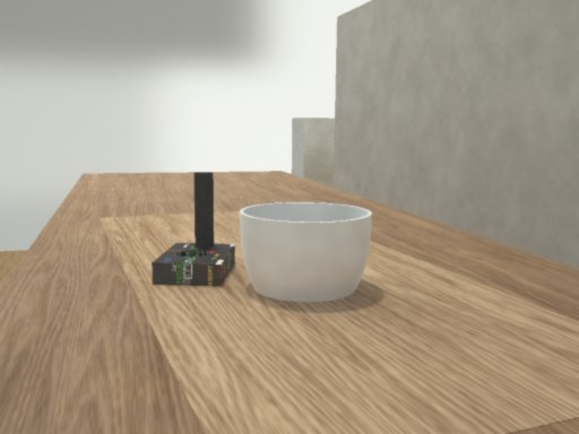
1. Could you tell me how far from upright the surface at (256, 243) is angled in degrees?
approximately 3°
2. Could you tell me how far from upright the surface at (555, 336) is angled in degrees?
approximately 90°
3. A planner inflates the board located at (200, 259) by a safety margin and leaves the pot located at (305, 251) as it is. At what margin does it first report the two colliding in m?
approximately 0.019 meters
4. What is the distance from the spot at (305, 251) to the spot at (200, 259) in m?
approximately 0.113 meters
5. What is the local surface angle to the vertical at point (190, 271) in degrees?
approximately 0°
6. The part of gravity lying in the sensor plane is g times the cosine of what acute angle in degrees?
approximately 9°
